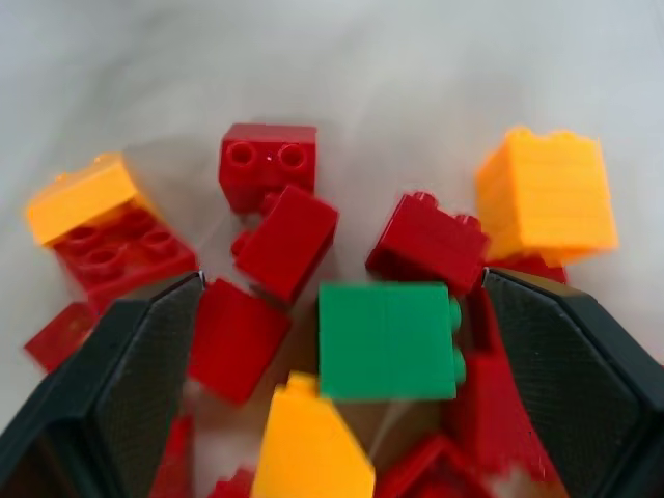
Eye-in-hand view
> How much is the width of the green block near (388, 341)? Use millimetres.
~36 millimetres.
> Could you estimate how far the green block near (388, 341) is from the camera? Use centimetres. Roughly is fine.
~11 centimetres.
